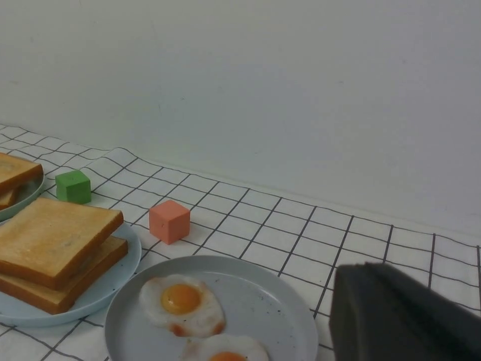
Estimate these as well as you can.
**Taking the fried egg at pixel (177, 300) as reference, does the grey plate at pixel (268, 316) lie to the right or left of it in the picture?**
right

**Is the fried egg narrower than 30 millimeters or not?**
no

